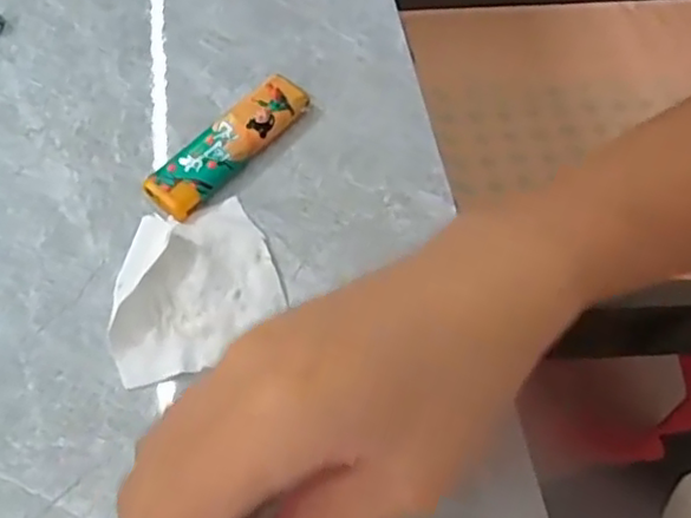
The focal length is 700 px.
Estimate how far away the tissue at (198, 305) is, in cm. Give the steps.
Opposite edges: (107, 336), (285, 289)
Physical size ≈ 6.7 cm
Size in pixels = √((285 - 107)² + (336 - 289)²) = 184 px
Distance = focal length × physical size / size in pixels = 700 × 6.7 / 184 = 25.5 cm
